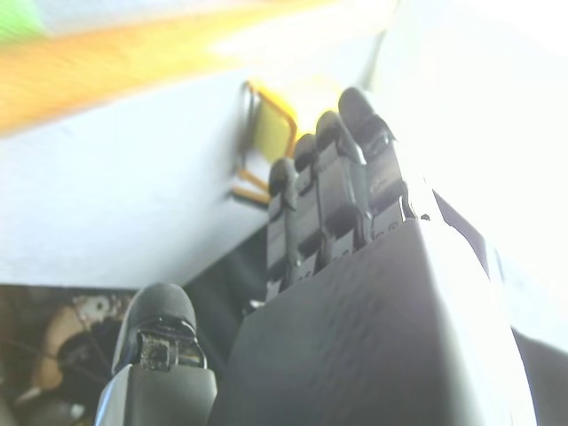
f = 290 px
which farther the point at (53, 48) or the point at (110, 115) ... the point at (110, 115)
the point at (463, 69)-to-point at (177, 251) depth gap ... 16 cm
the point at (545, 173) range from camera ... 39 cm
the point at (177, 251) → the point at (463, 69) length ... 55 cm
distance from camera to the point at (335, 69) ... 43 cm
